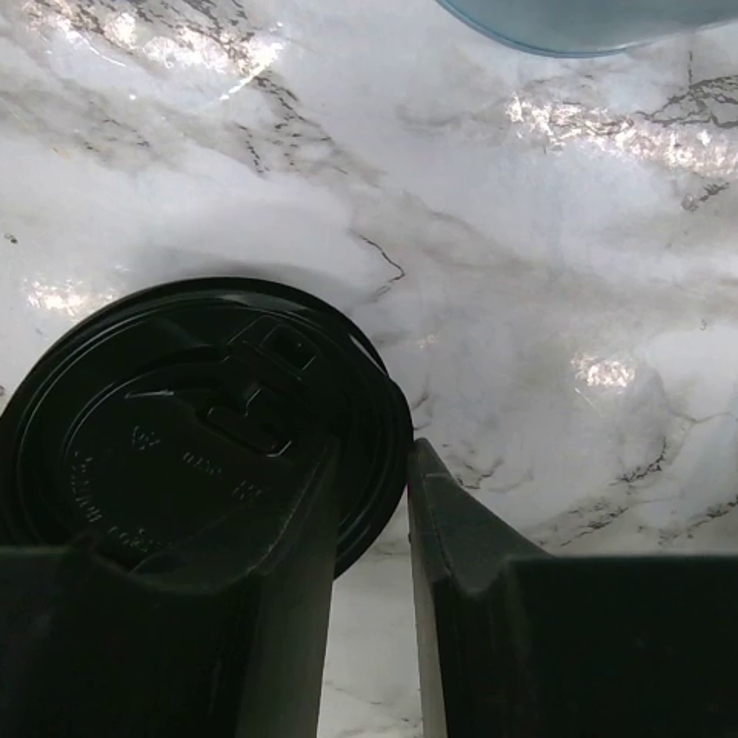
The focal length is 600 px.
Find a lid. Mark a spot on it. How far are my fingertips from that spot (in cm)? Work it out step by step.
Where the fingertips would meet: pixel (373, 452), depth ≈ 14.9 cm
Lid: pixel (165, 415), depth ≈ 14.5 cm
Ahead = object depth - fingertip depth = 14.5 - 14.9 = -0.4 cm
Right of the fingertips ≈ -5.0 cm
Down from the fingertips ≈ -0.9 cm
Straight-line distance = √(ahead² + right² + down²) = √((-0.4)² + (-5.0)² + (-0.9)²) = 5.1 cm
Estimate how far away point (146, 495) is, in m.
0.150
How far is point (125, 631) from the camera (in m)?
0.041
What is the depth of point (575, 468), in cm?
18.4
